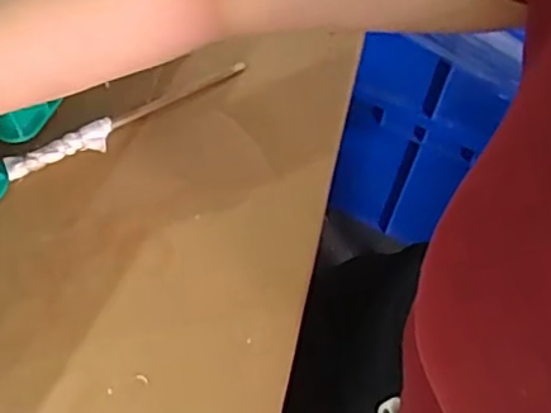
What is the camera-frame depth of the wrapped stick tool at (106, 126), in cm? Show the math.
Edges: (5, 167), (243, 71)
True size parallel to the image plane ≈ 18.5 cm
Size in the image = √((243 − 5)² + (167 − 71)²) = 257 px
Focal length ≈ 750 px
Depth = focal length × true size / size in the image = 750 × 18.5 / 257 = 54.0 cm
